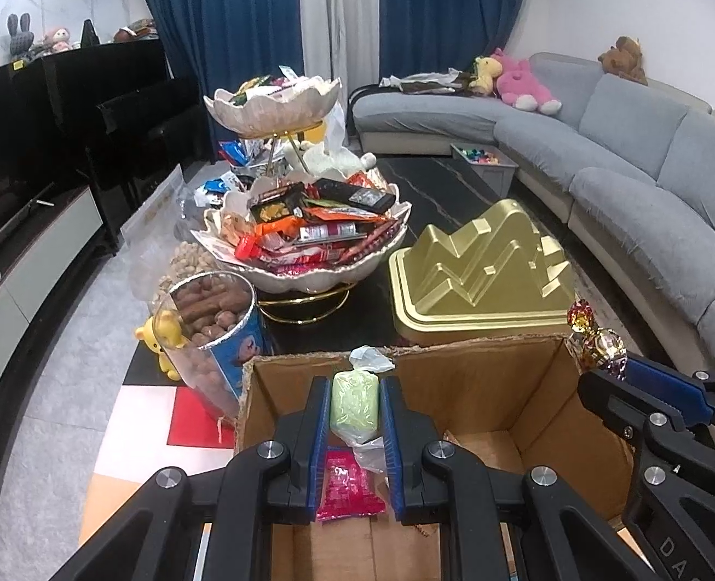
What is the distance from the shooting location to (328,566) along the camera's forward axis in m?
0.211

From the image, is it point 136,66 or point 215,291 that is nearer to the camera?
point 215,291

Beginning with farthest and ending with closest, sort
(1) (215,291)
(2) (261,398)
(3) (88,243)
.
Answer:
(3) (88,243), (1) (215,291), (2) (261,398)

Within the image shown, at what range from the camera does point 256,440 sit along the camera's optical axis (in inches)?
7.37

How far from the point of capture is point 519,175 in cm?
145.6

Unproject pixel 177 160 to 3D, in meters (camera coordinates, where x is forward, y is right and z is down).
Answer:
(1.711, -1.081, -0.795)

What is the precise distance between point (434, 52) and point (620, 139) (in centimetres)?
146.0

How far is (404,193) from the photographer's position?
731 mm

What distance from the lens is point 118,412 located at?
32.6 cm

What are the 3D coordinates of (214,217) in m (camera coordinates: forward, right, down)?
(0.424, -0.194, -0.101)

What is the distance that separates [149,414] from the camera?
0.329 m

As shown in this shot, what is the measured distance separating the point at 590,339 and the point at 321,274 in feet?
0.872

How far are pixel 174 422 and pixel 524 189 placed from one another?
71.86 inches

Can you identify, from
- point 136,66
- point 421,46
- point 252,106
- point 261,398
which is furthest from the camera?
point 421,46

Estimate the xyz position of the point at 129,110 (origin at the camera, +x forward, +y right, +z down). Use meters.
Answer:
(1.181, -1.099, -0.887)

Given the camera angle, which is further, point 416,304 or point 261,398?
point 416,304

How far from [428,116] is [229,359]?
1.690m

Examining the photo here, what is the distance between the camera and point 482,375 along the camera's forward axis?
235 mm

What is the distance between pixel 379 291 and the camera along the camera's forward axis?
19.15 inches

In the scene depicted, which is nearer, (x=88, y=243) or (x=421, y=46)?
(x=88, y=243)

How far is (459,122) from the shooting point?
1566 mm

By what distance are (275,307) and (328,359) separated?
0.852 feet

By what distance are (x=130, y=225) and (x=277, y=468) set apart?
390mm
